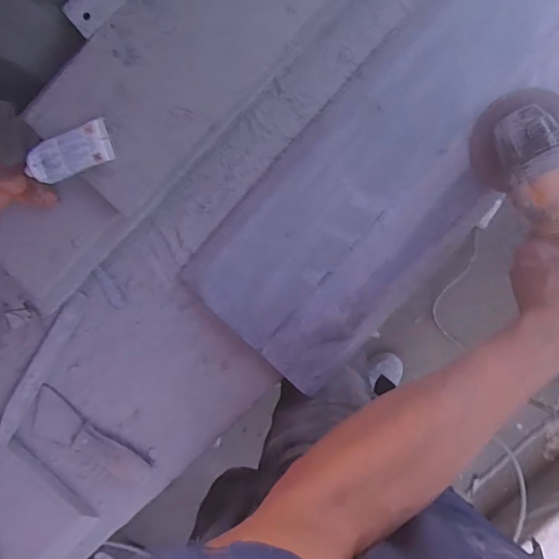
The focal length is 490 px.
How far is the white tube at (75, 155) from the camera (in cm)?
50.2
